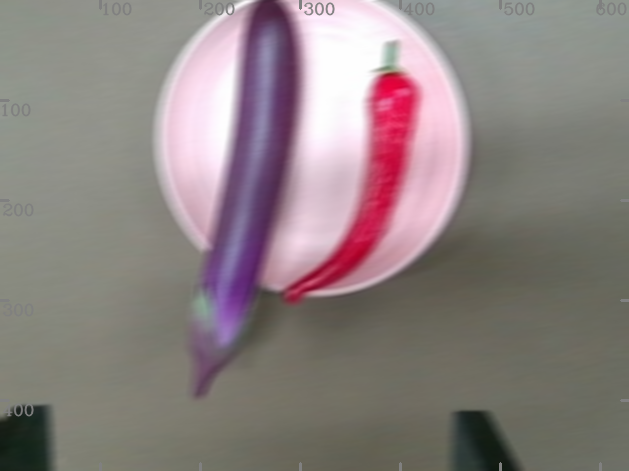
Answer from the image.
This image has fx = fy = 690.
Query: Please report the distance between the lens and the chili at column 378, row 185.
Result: Around 42.7 centimeters
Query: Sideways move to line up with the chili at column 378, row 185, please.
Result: 6.0 centimeters right
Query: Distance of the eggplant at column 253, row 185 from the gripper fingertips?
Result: Around 26.0 centimeters
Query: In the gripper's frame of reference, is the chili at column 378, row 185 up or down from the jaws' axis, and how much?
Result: 2.6 centimeters up
